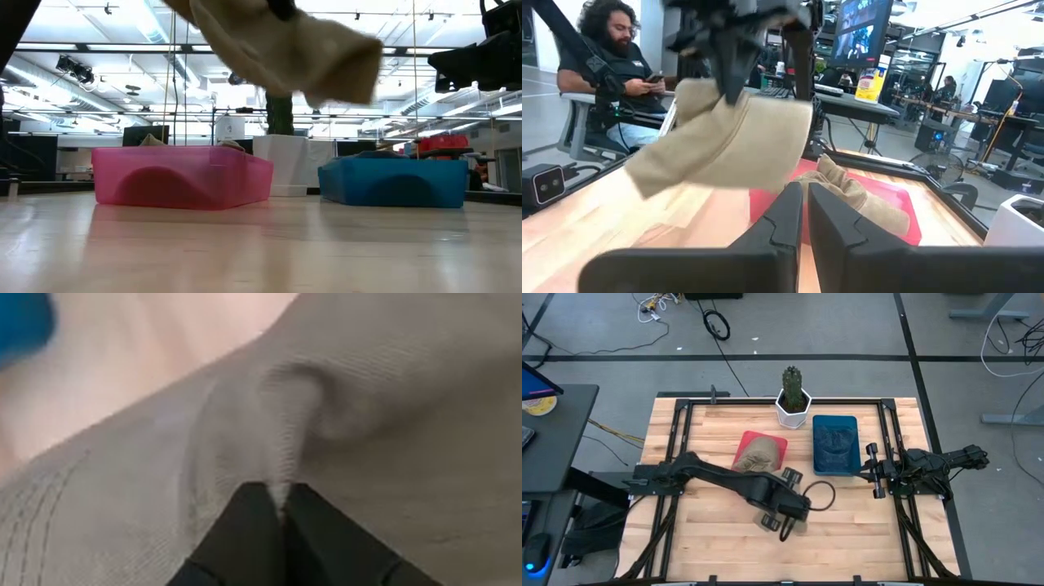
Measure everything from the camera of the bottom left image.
nearer of pixel x=229, y=522 and pixel x=173, y=338 = pixel x=229, y=522
pixel x=342, y=402 distance to camera (mm) = 141
pixel x=346, y=567 depth (mm) = 73
